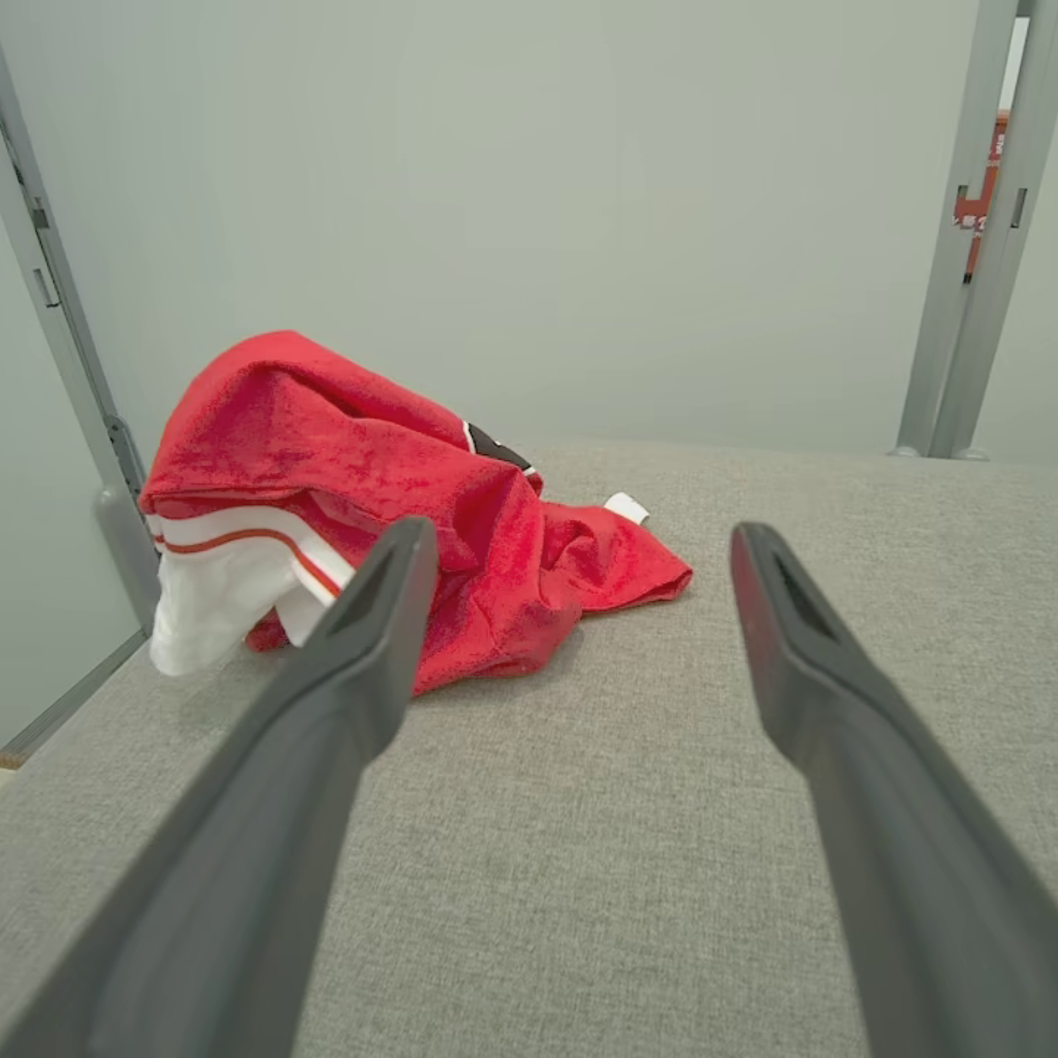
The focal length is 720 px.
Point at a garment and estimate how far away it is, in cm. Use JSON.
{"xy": [307, 453], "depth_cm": 24.3}
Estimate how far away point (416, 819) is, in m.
0.240
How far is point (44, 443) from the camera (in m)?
0.656
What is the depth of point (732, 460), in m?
0.461
